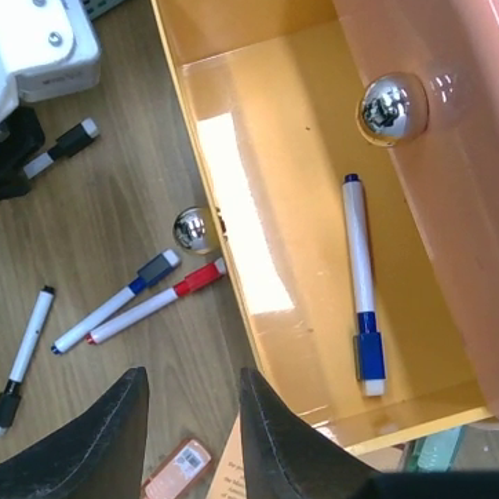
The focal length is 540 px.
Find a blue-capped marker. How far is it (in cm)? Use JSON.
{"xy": [166, 259], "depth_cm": 37.9}
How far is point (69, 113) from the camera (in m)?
0.41
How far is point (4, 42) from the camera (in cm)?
23.0
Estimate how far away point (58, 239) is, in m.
0.40
